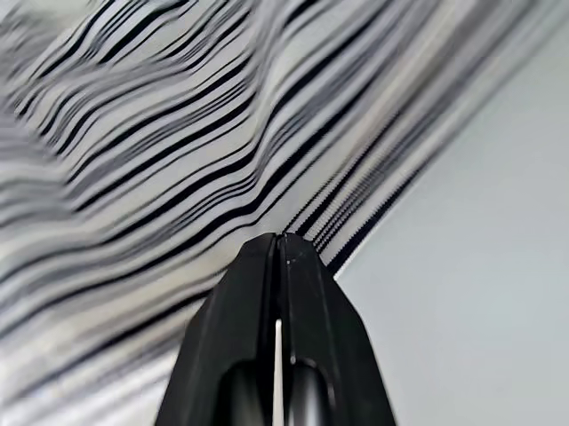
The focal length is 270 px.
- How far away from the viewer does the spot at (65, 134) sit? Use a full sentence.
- From the viewpoint of this photo, the spot at (65, 134) is 13.7 cm away.
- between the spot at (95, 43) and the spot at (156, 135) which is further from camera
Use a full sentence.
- Of the spot at (95, 43) and the spot at (156, 135), the one sitting further away is the spot at (95, 43).
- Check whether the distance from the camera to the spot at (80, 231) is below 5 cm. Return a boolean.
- False
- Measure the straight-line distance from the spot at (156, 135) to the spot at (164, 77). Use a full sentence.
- A string stretched from the spot at (156, 135) to the spot at (164, 77) would measure 3.6 cm.
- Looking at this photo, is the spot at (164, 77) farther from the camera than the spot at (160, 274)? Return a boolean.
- True
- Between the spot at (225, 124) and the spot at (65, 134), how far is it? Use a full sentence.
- The spot at (65, 134) and the spot at (225, 124) are 8.9 cm apart.
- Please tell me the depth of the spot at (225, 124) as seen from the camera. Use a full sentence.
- Relative to the camera, the spot at (225, 124) sits at a depth of 11.5 cm.
